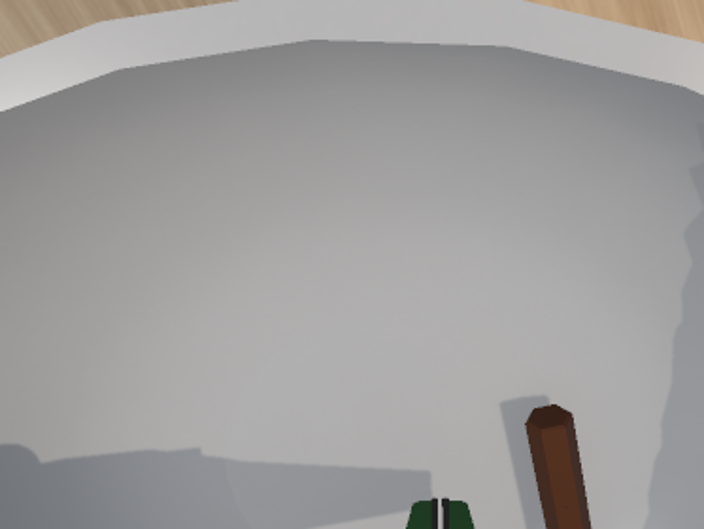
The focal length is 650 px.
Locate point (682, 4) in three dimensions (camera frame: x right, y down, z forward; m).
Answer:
(0.048, -0.038, 0.091)

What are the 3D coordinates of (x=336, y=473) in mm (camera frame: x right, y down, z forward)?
(-3, 38, 119)

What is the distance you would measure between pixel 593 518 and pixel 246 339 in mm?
73

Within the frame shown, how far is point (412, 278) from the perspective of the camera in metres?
0.103

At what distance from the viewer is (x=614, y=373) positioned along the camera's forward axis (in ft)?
0.348

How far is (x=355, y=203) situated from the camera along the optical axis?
9.2 cm

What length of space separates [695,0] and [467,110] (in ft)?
0.157

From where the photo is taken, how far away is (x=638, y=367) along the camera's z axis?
103 millimetres

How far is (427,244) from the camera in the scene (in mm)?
100

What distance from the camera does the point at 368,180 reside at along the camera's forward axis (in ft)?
0.288

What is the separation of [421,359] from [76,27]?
7.1 cm

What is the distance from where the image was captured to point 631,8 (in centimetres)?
9.1

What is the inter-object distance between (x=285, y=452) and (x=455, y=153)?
65mm

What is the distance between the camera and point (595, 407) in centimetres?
11.0
